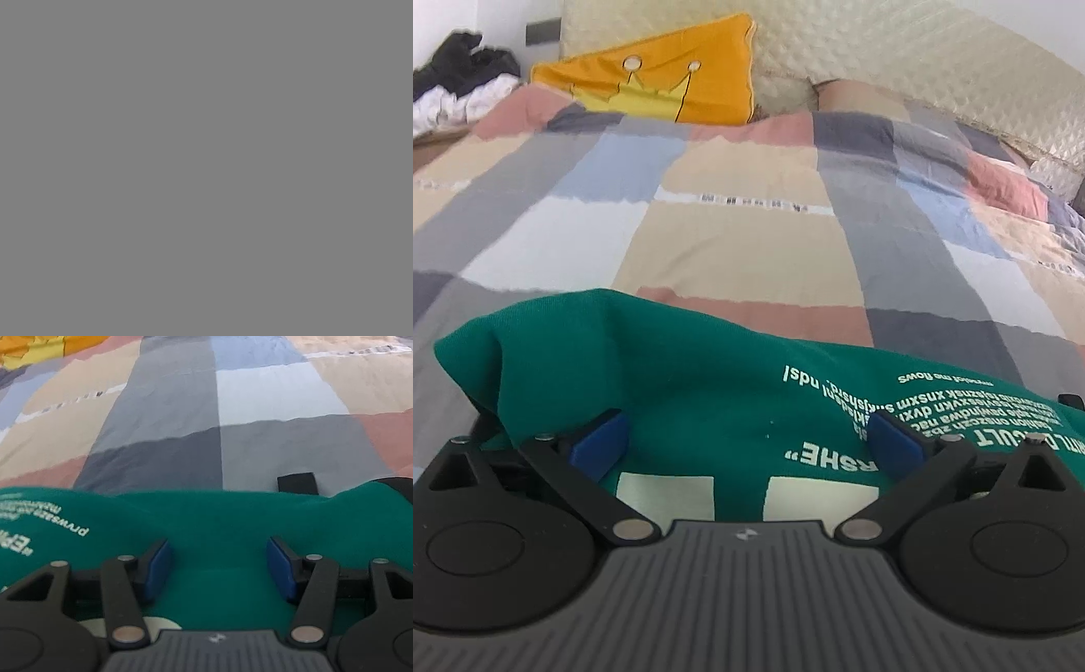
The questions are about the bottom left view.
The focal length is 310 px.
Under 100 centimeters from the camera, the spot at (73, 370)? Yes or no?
Yes
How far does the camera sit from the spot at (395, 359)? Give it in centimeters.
42.1
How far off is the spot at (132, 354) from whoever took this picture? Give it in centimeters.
60.5
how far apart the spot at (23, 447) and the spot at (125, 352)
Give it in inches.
13.5
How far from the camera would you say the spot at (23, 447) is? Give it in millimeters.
416
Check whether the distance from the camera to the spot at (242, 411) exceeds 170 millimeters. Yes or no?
Yes
